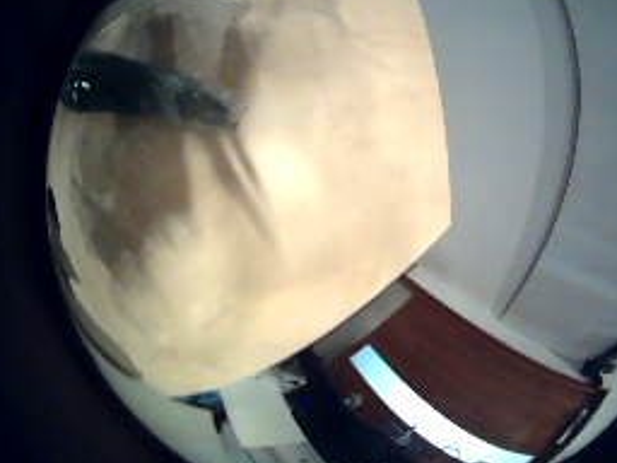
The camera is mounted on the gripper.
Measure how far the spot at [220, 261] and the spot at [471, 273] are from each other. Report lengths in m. Roughly 1.173 m in a straight line.
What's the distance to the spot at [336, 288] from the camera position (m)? The camera is 0.157 m from the spot at [336, 288].
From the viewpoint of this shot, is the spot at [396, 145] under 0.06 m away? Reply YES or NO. NO
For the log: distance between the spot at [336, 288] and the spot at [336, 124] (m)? Close to 0.128 m.
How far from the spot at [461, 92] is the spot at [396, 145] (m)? Looks like 0.553 m.
